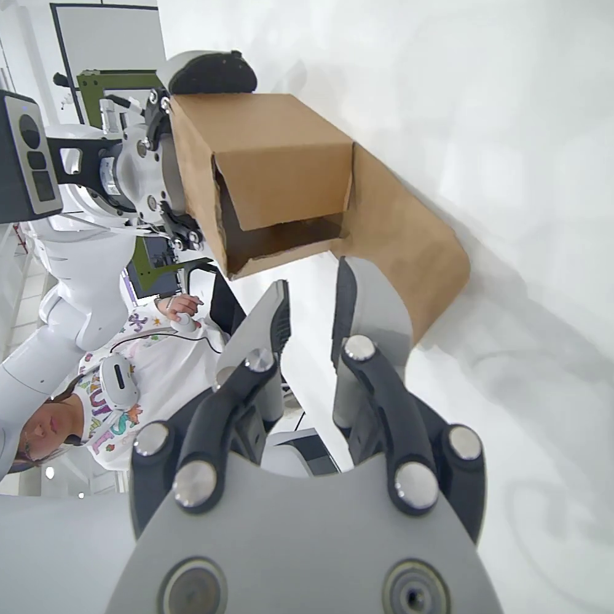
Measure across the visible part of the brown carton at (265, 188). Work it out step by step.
Real size: about 18.7 cm
Edge pixels: (171, 117), (435, 318)
Size in pixels = sqrt((435 - 171)^2 + (318 - 117)^2) = 332 px
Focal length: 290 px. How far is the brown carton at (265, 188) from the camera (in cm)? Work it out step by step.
Depth = focal length * real size / size in pixels = 290 * 18.7 / 332 = 16.3 cm
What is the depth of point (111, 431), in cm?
74.8
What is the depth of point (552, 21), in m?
0.075
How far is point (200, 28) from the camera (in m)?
0.310
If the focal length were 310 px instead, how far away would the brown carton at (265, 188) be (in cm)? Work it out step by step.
Depth = focal length * real size / size in pixels = 310 * 18.7 / 332 = 17.5 cm
